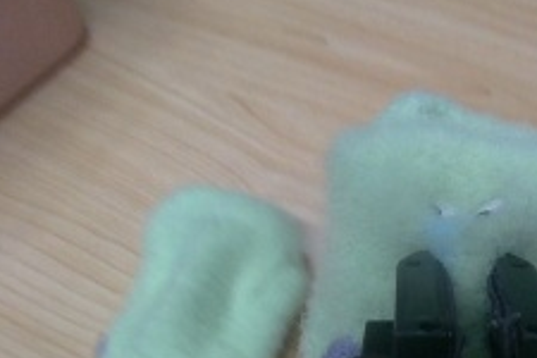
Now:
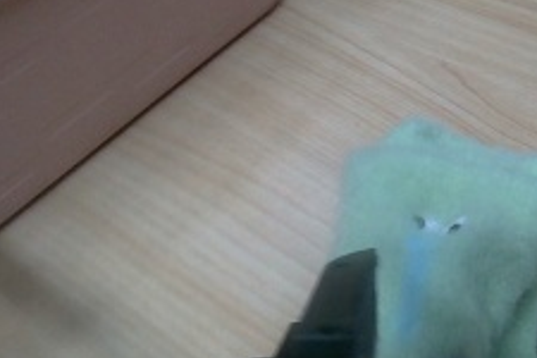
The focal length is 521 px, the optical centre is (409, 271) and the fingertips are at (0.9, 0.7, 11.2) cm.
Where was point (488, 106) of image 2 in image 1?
[269, 130]
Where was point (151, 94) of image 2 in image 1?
out of view
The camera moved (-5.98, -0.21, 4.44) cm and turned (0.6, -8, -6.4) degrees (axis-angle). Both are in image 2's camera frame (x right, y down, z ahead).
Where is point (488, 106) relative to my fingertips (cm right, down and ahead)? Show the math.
In image 1: (269, 130)
Lens distortion: small
With the camera's turn undone = (269, 130) rotated by (-0.6, 8, 6.4) degrees = (360, 129)
Parallax in x = 360 - 488 = -128 px
Pixels from centre = 360 - 409 = -49 px
Depth = (focal length · move right - pixels from centre · move ahead) / parallax = (521 · (-5.98) - (-49) · 4.44) / (-128) = (-3115.58 - (-217.56)) / (-128) = -2898.02 / (-128) = 22.6 cm
Right of the camera = (x - centre x) · depth / focal length = (488 - 409) · 22.6 / 521 = 3.4 cm
Down from the camera = (y - centre y) · depth / focal length = (106 - 271) · 22.6 / 521 = -7.2 cm
From the fingertips = (right, down, depth) - fingertips = (3.4, -7.2, 22.6) - (0.9, 0.7, 11.2) = (2.5, -7.9, 11.4) cm
Is that point where the fingertips would close? no
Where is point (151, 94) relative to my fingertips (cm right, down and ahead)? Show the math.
In image 1: out of view, so can't triangulate
Depth by eye ≈ 23.4 cm
Right of the camera = (x - centre x) · depth / focal length = (151 - 409) · 23.4 / 521 = -11.6 cm
Down from the camera = (y - centre y) · depth / focal length = (94 - 271) · 23.4 / 521 = -7.9 cm
From the fingertips = (right, down, depth) - fingertips = (-11.6, -7.9, 23.4) - (0.9, 0.7, 11.2) = (-12.5, -8.6, 12.2) cm
Is that point where the fingertips would close? no
